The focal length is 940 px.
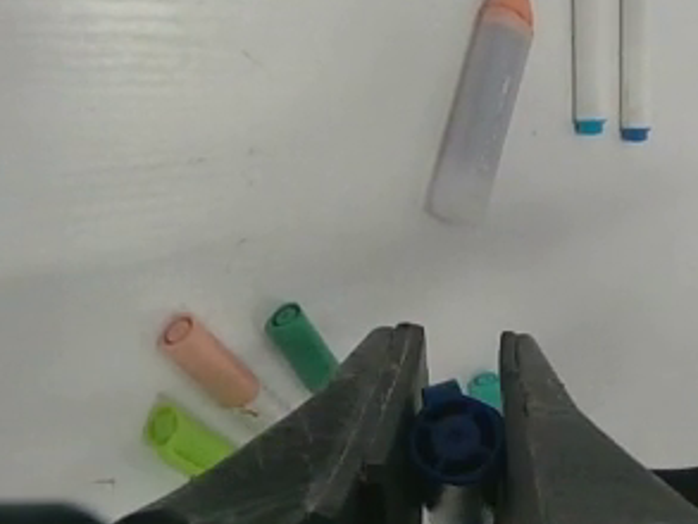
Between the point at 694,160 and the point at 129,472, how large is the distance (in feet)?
1.13

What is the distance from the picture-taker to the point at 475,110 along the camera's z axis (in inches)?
12.99

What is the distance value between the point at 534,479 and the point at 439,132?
256 mm

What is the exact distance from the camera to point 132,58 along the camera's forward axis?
24.4cm

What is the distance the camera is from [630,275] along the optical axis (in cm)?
44.2

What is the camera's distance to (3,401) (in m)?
0.23

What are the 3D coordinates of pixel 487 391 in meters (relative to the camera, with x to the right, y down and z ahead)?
(0.054, 0.050, 0.360)

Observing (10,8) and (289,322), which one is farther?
(289,322)

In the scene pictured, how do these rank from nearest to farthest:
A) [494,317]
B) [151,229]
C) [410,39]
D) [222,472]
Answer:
[222,472] → [151,229] → [410,39] → [494,317]

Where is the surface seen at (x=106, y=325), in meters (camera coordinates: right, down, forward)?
(-0.061, 0.016, 0.249)

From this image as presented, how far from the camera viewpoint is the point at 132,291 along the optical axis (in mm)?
253

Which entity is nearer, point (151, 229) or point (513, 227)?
point (151, 229)

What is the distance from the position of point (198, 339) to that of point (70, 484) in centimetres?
4.8

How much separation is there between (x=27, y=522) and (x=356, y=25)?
0.27 metres

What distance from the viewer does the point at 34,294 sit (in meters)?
0.23

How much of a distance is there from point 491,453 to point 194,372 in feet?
0.52

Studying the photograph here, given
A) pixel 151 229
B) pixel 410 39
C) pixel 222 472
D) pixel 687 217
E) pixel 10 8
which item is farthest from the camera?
pixel 687 217

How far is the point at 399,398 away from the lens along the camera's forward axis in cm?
11.0

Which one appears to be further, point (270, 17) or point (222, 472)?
point (270, 17)

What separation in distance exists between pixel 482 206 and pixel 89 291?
147mm

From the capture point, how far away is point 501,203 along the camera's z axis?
0.36m

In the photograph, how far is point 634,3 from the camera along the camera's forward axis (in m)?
0.41

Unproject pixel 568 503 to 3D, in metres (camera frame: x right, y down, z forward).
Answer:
(0.019, 0.020, 0.077)
